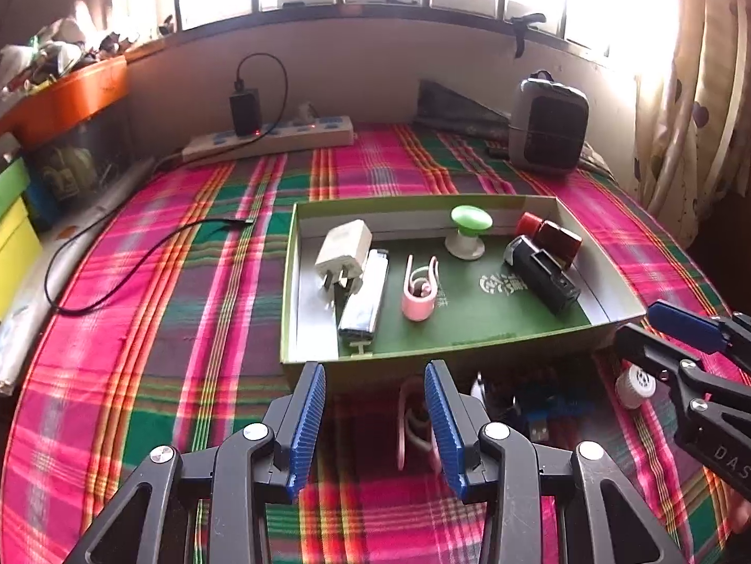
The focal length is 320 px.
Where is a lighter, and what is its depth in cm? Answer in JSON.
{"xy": [366, 297], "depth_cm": 20.8}
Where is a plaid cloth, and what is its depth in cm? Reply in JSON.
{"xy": [175, 329], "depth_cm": 20.0}
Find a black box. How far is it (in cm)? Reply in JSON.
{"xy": [543, 274], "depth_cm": 21.8}
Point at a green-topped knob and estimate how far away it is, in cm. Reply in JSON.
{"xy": [470, 232], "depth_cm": 23.8}
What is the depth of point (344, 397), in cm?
17.1
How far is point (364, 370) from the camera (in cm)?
15.4
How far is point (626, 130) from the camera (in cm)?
51.7
